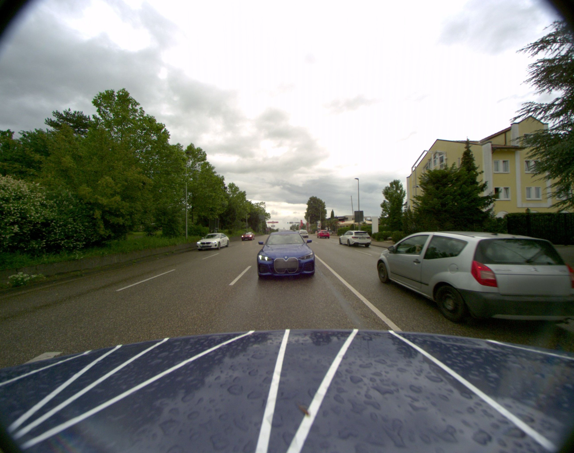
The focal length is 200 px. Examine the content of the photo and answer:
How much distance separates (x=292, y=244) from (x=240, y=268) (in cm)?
270

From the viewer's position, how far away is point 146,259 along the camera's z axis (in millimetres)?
12482

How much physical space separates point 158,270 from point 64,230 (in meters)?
3.80

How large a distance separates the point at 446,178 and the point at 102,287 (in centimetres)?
1970

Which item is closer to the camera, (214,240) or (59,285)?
(59,285)

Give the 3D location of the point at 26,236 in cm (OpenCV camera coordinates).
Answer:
(-946, 27, 728)

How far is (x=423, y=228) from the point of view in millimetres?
15277

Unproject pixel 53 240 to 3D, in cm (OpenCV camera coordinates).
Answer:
(-923, 45, 791)

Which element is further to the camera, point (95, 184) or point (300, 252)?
point (95, 184)

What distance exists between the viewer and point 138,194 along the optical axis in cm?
1092

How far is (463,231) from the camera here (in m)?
13.9

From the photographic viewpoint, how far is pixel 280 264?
5794mm

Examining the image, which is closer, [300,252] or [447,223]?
[300,252]

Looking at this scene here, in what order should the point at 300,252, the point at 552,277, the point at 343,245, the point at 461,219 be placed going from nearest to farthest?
the point at 552,277 < the point at 300,252 < the point at 461,219 < the point at 343,245

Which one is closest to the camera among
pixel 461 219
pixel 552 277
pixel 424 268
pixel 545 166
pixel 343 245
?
pixel 552 277

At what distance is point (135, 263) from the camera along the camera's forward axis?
11.0m

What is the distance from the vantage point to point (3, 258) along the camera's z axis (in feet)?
21.7

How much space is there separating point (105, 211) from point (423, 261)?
12.3 m

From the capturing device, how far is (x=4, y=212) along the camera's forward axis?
21.1ft

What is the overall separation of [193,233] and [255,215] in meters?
43.5

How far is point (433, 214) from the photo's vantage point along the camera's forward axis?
14.0m

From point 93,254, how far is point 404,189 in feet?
152

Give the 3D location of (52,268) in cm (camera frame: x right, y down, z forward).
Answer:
(-880, 148, 752)
